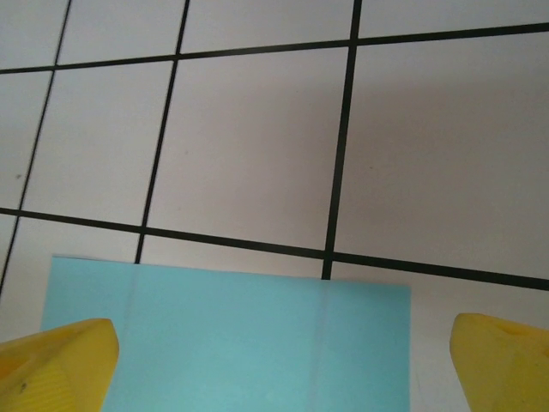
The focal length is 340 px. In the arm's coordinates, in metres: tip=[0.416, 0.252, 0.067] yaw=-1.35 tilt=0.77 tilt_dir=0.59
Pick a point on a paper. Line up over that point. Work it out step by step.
Paper: pixel (232, 343)
Spot straight below the gripper: (322, 320)
Gap right in the image ≈ -0.042 m
Gap up in the image ≈ -0.011 m
Image right, in the arm's axes = (cos(yaw), sin(yaw)) = (cos(-1.35), sin(-1.35)) = (0.219, -0.976)
Image up, in the arm's axes = (-sin(yaw), cos(yaw)) = (0.976, 0.219)
Move = gap right · image right + gap up · image up = -0.042 · (0.219, -0.976) + (-0.011) · (0.976, 0.219) = (-0.020, 0.039) m
New position = tip + move = (0.416, 0.252) + (-0.020, 0.039) = (0.396, 0.291) m
Length of the move = √((-0.020)² + 0.039²) = 0.044 m
Lined up already (within 0.02 m)? 0.044 ≥ 0.02, so no
